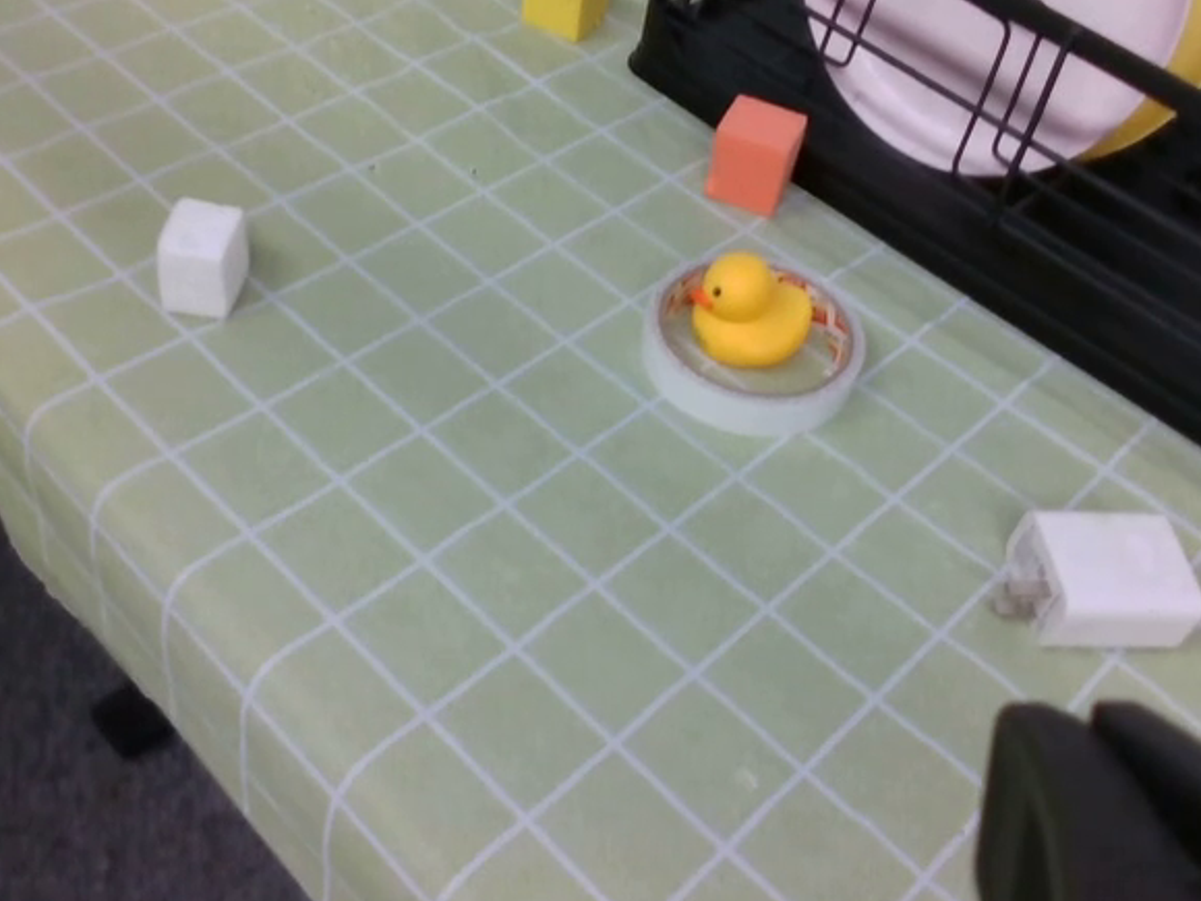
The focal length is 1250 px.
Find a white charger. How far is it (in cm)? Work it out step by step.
Location: (1106, 578)
Edges: (999, 578), (1195, 578)
Span in the image = 1195 − 999 = 196 px
True span ≈ 6.8 cm
Distance = focal length × true span ÷ span in the image = 1250 × 6.8 ÷ 196 = 43.4 cm
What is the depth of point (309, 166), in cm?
56.9
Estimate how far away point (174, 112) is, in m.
0.585
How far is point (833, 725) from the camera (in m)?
0.422
